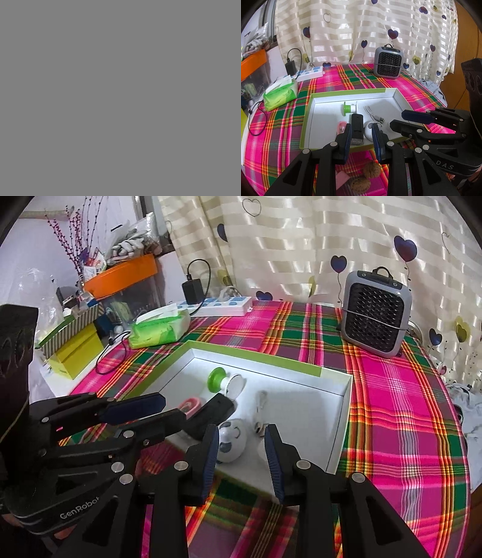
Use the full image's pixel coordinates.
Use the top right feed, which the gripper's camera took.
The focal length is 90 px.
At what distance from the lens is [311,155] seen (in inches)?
2.44

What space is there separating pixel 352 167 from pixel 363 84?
0.269 metres

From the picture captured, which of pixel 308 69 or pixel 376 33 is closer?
pixel 308 69

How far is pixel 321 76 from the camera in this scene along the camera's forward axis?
35.9 centimetres

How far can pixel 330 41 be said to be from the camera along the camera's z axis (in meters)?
0.349

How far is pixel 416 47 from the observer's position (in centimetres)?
48.1

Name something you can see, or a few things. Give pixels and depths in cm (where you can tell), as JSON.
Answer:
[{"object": "pink slip", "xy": [341, 178], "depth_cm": 10.0}, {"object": "power strip", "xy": [309, 74], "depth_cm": 33.1}, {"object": "green tissue pack", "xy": [281, 93]}, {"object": "white cable", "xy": [373, 115]}, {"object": "white round gadget", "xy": [368, 132], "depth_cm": 17.0}, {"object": "grey heater", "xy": [388, 67], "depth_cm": 33.9}]

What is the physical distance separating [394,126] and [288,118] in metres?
0.252

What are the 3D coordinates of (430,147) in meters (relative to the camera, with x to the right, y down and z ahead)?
(0.066, 0.043, 0.063)

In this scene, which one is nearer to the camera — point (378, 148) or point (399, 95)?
point (378, 148)

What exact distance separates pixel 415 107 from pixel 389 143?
0.758 feet

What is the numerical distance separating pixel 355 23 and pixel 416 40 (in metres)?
0.423

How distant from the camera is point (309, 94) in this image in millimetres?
267

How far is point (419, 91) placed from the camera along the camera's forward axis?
1.067 ft

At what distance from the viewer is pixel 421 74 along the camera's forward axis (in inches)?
26.24

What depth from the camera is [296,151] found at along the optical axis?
13.4 centimetres

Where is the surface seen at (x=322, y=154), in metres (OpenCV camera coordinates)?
(-0.031, 0.042, 0.062)

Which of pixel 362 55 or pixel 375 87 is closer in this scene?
pixel 375 87
